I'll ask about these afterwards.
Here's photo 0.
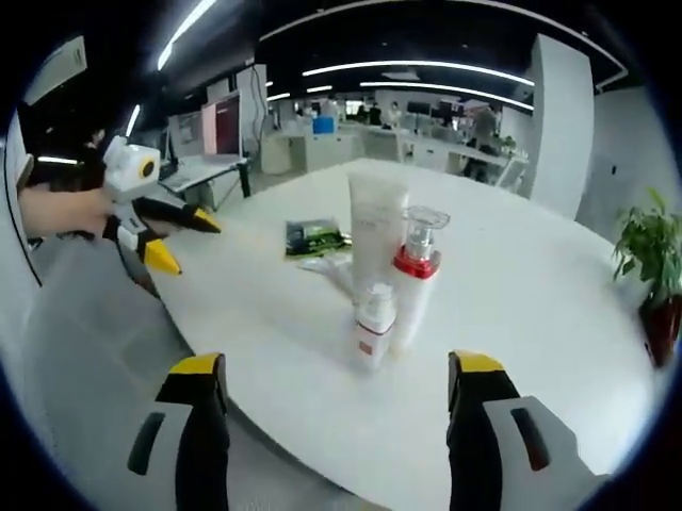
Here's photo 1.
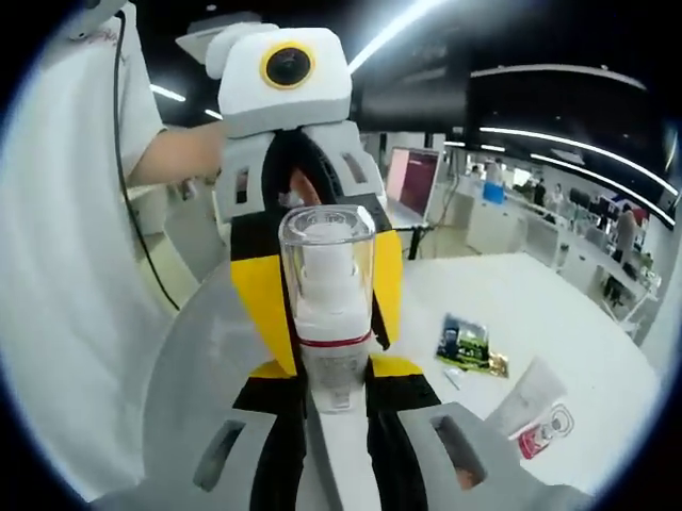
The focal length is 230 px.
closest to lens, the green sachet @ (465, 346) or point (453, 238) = green sachet @ (465, 346)
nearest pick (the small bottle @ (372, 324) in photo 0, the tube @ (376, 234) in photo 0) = small bottle
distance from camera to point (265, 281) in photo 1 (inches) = 3.4
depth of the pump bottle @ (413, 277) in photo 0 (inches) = 7.3
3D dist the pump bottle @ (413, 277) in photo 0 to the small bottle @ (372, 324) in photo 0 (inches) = 2.1
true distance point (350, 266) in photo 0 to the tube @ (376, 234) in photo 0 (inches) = 5.5
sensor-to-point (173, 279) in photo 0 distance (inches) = 14.5
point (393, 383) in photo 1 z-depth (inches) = 3.0
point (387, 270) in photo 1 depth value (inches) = 3.8
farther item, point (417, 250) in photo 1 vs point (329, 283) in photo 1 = point (417, 250) in photo 1
